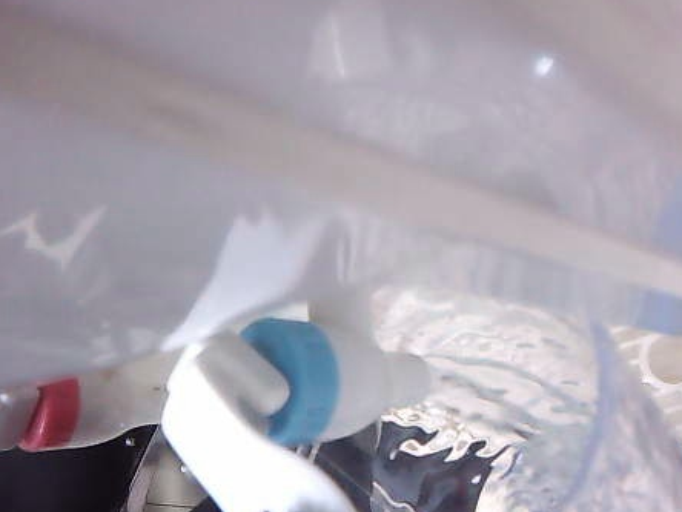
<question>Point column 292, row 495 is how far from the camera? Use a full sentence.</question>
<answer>Point column 292, row 495 lies at roughly 0.095 metres from the camera.</answer>
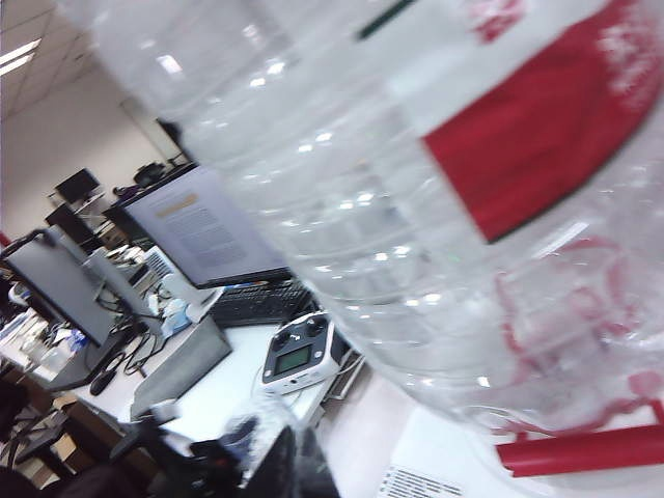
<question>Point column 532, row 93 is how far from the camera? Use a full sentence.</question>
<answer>Point column 532, row 93 lies at roughly 0.176 metres from the camera.</answer>
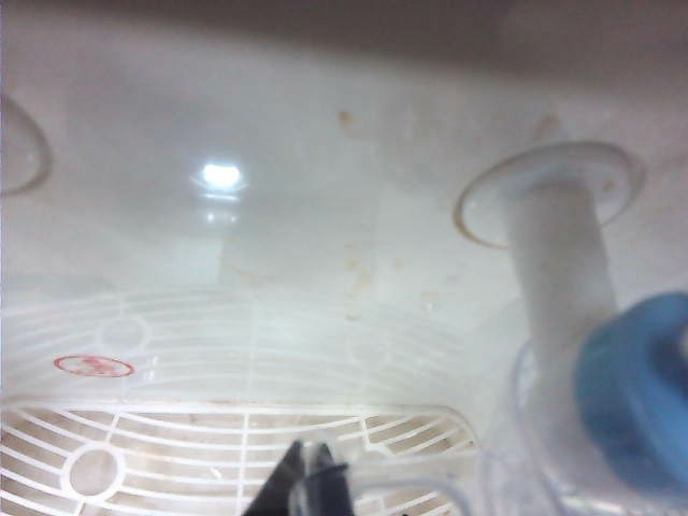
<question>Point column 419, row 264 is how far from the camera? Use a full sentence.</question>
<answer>Point column 419, row 264 lies at roughly 0.115 metres from the camera.</answer>
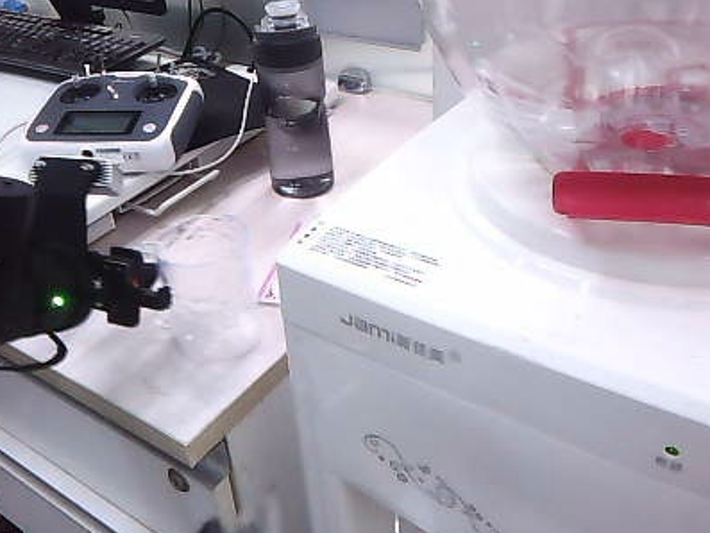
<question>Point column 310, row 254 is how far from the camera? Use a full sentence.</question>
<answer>Point column 310, row 254 lies at roughly 0.424 metres from the camera.</answer>
